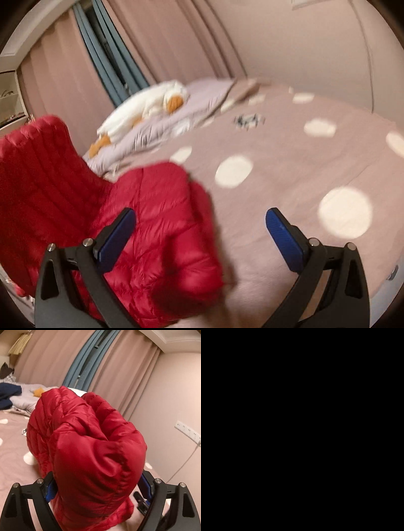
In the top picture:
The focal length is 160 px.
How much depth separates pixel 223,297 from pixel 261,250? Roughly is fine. Pixel 261,250 is farther by 1 in.
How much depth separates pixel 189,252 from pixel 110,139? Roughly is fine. Pixel 110,139 is farther by 24 in.
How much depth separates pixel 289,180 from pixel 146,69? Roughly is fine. Pixel 146,69 is farther by 36 in.
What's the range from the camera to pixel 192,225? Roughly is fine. I'd estimate 6 in.
